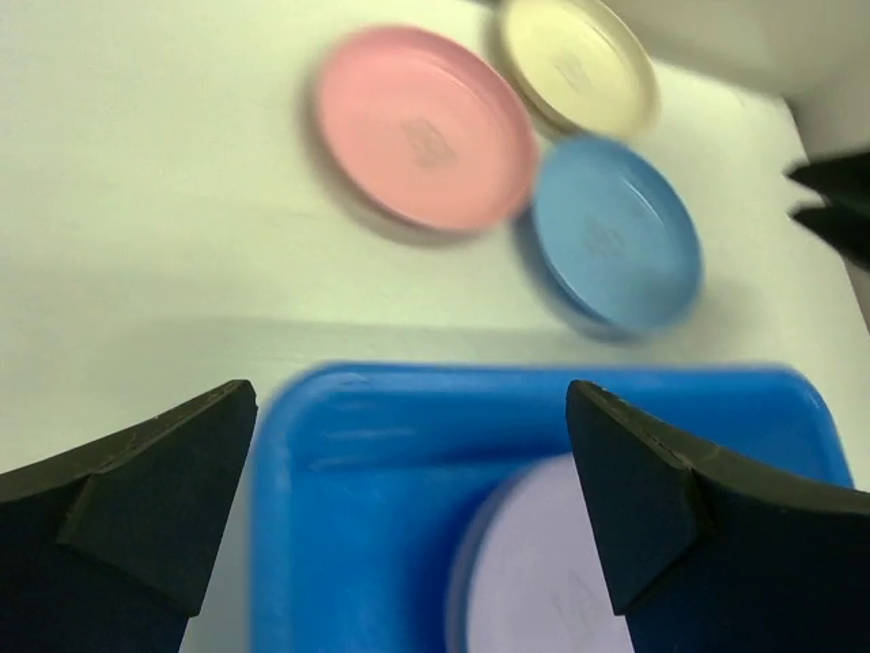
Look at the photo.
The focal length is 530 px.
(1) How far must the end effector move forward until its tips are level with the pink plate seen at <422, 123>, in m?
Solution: It's 0.354 metres.
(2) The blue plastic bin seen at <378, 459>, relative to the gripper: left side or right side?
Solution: I'm going with left.
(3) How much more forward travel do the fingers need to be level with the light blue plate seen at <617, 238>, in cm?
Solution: About 31.8 centimetres along the axis.
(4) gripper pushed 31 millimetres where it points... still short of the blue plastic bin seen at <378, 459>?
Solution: yes
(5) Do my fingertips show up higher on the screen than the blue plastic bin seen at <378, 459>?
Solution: Yes.
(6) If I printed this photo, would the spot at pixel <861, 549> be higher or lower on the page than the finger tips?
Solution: The spot at pixel <861, 549> is lower in the photo.
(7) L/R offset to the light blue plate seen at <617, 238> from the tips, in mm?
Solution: 183 millimetres to the right to line up with the light blue plate seen at <617, 238>.
